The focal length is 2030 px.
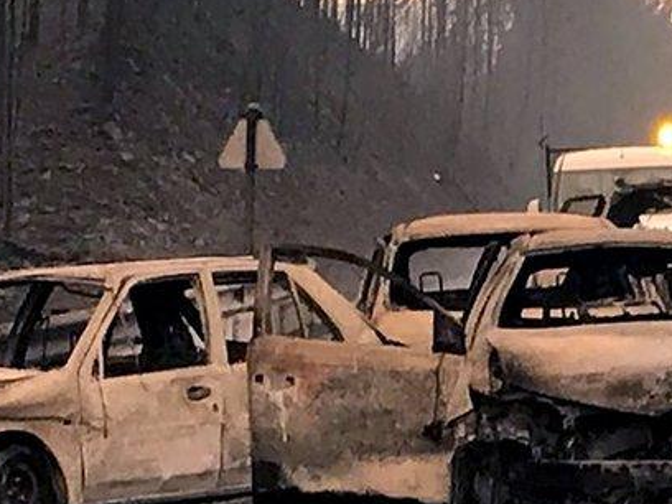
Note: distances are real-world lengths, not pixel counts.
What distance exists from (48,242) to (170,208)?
6649 mm

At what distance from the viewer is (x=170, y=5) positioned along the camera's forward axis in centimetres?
6237

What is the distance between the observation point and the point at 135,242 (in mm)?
39719

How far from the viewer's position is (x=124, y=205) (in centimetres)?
4218

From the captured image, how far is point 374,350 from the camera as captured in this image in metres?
9.50

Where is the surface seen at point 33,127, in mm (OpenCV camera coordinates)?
(-6773, -2787, 45445)

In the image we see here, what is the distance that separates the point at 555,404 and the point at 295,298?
2.85 m

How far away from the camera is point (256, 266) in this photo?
38.0 ft

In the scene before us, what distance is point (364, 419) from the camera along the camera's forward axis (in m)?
9.39

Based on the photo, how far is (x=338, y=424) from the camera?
31.1 ft

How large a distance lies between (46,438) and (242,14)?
192 ft

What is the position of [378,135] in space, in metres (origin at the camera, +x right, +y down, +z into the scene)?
(1.49, -4.12, 72.03)

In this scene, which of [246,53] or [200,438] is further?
[246,53]

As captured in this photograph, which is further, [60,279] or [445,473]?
[60,279]

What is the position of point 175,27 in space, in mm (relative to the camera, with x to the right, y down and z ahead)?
(-4801, -6721, 60596)

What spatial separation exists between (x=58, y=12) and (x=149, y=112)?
846 centimetres

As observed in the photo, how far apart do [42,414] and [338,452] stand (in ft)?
5.42

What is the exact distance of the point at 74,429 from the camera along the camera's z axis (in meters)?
10.3

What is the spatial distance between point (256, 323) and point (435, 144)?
69.9 metres

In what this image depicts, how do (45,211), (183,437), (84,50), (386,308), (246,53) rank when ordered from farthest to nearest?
(246,53) > (84,50) > (45,211) > (386,308) > (183,437)

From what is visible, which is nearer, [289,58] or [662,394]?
[662,394]

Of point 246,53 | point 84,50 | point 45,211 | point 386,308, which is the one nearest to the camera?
point 386,308

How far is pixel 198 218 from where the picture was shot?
147 ft
